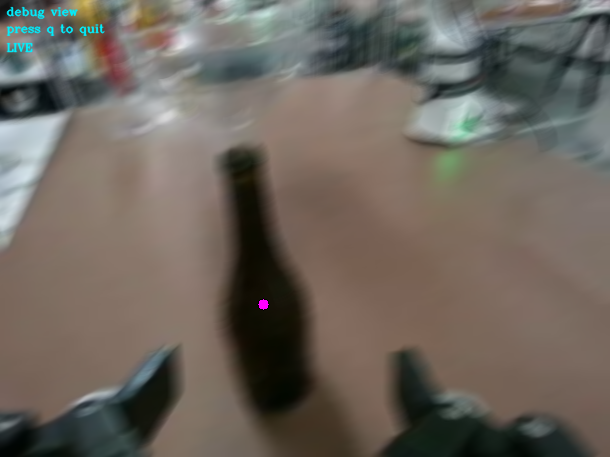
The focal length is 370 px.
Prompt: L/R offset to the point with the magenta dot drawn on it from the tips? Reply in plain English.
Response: That's 1.4 in left.

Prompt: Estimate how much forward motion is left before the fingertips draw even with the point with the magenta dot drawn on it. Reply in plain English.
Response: Around 7.1 in to go.

